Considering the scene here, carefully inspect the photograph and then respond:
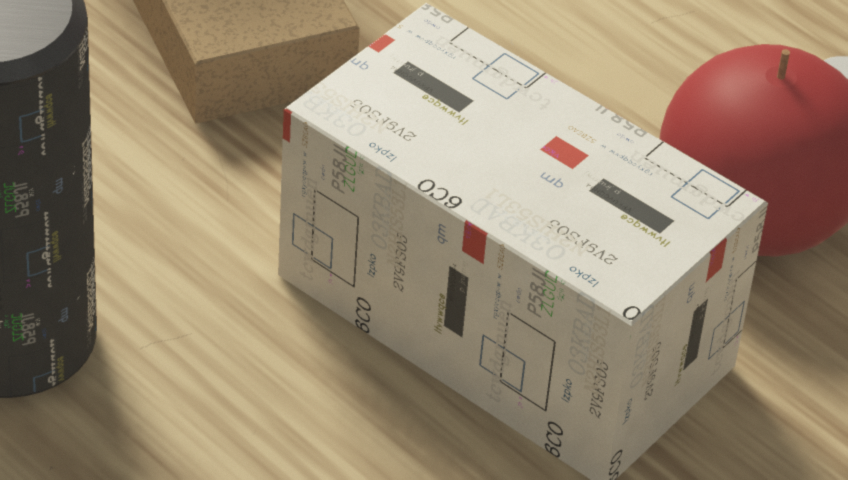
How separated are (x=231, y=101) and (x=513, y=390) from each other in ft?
0.521

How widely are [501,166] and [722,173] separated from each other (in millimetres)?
81

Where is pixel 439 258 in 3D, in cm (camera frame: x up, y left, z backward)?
(-0.5, -0.5, -85.2)

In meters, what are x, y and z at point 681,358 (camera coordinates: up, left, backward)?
(-0.035, -0.075, -0.856)

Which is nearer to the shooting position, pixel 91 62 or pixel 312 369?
pixel 312 369

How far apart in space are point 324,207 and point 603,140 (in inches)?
3.40

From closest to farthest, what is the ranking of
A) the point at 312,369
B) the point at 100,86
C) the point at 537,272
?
1. the point at 537,272
2. the point at 312,369
3. the point at 100,86

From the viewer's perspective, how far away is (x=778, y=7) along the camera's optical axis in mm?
1020

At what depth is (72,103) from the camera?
80.1cm

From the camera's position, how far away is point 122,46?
0.985m

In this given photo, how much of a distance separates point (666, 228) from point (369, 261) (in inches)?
3.74

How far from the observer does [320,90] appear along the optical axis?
2.851 feet

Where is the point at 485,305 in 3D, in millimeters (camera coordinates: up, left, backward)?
(-19, -18, -850)

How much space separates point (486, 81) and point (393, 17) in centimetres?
13.4

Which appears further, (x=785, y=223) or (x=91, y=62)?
(x=91, y=62)

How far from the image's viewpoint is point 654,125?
97.3cm

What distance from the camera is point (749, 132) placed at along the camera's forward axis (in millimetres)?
890

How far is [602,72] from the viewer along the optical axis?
3.250ft

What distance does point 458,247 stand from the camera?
843mm

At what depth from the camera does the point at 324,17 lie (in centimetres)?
96.0

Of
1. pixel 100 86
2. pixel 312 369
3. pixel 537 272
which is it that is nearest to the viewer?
pixel 537 272

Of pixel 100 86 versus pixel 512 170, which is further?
pixel 100 86

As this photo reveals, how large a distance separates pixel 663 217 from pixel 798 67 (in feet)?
0.304
